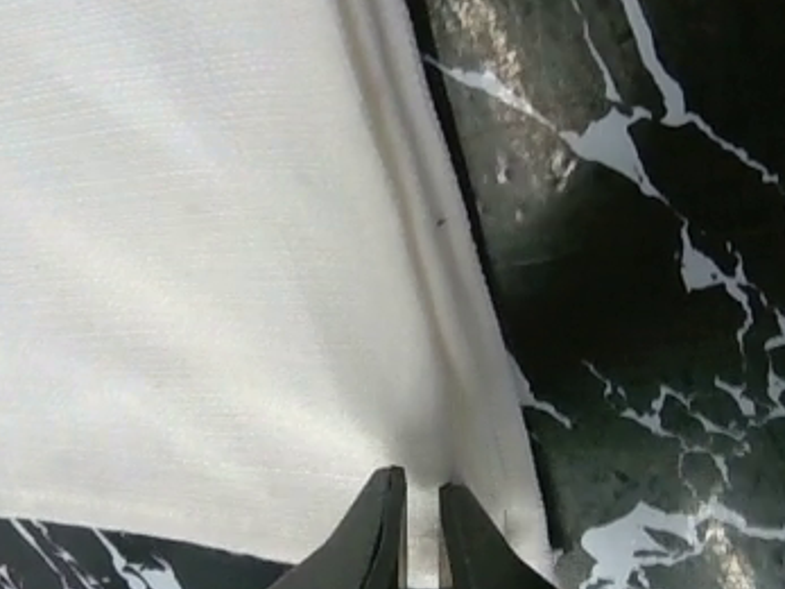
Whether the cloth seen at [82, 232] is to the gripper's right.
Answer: no
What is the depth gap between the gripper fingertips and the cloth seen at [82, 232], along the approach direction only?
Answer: The gripper's remaining advance to be level with the cloth seen at [82, 232] is 3.9cm.
